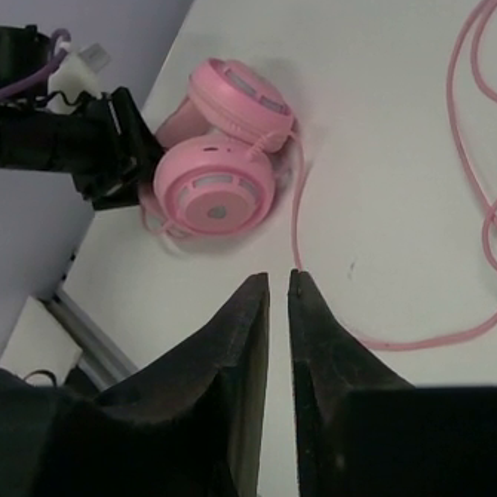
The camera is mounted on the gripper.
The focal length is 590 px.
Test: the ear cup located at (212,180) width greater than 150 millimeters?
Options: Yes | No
No
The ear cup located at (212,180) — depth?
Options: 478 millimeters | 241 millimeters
478 millimeters
